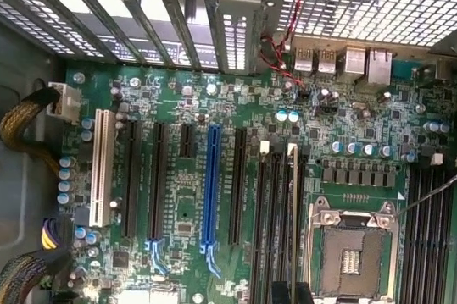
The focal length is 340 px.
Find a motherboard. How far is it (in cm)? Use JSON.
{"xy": [209, 186], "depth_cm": 25.2}
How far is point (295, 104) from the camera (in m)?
0.264
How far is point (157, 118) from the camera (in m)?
0.257
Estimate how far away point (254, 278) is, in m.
0.263
